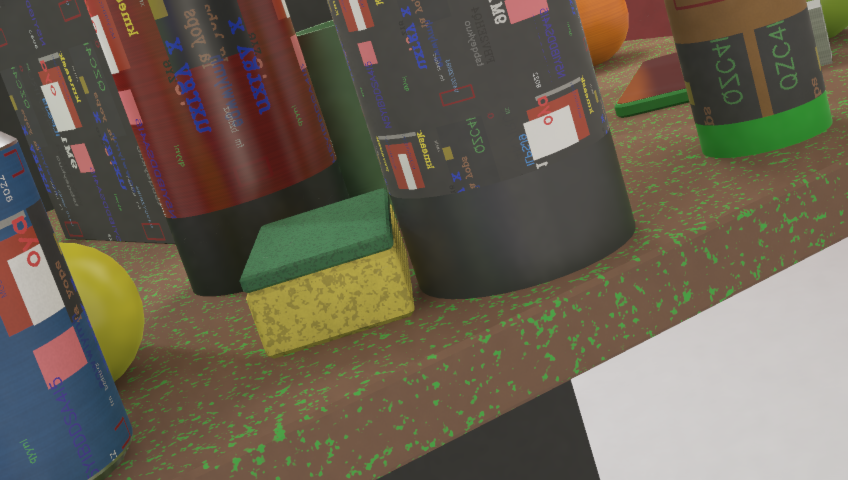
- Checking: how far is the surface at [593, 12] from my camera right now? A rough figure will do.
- approximately 839 mm
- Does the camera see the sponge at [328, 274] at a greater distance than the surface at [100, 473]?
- yes
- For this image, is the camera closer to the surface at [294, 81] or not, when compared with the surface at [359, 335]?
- no
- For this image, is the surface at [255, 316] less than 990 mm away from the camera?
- yes
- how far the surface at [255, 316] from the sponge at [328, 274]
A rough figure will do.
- approximately 31 mm
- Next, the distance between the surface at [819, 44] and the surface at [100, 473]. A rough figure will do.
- approximately 449 mm
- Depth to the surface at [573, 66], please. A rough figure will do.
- approximately 411 mm
